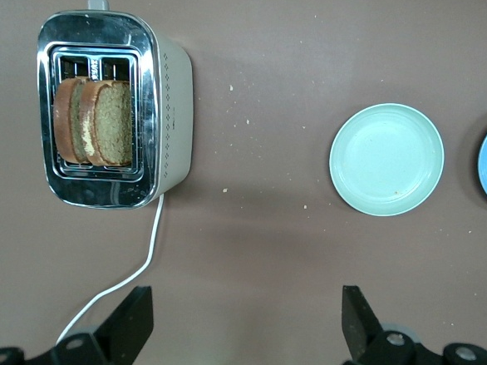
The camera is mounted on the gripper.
> Does the toaster lie within pixel columns width / 2 to width?
no
> Relative to the gripper in the camera image, which side does the toaster leave unoccupied, right or left?
right
